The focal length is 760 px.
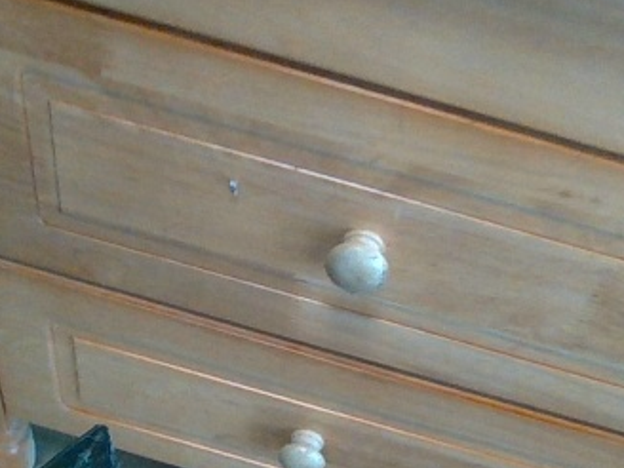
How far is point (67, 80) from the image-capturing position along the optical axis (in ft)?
0.980

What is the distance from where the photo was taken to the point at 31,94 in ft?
1.008

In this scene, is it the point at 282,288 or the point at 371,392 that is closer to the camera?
the point at 282,288

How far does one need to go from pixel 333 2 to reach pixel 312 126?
0.051 m

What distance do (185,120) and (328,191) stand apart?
0.201ft

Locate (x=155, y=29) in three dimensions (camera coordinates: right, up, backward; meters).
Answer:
(-0.055, 0.072, -0.276)

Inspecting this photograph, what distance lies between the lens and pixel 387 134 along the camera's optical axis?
27.9cm

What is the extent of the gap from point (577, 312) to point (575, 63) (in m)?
0.116

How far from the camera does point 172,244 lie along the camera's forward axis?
13.54 inches

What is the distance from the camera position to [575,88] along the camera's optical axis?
0.807 ft

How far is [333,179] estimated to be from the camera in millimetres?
298

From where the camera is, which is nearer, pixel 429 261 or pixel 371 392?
pixel 429 261

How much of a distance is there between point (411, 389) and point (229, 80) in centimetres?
17.7

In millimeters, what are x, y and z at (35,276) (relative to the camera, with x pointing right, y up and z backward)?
(-137, -22, -381)

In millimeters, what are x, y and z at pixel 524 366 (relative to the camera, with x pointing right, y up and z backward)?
(97, -61, -340)

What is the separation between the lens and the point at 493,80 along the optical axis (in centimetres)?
25.2

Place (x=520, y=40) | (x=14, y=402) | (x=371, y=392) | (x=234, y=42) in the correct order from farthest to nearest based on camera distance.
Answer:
(x=14, y=402) > (x=371, y=392) > (x=234, y=42) > (x=520, y=40)

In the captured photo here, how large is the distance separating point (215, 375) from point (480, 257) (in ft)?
0.547

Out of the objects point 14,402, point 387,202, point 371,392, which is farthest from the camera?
point 14,402

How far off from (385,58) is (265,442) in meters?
0.256

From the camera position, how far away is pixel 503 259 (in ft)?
0.992

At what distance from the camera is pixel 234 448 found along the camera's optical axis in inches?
17.51

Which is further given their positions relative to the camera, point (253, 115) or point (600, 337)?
point (600, 337)
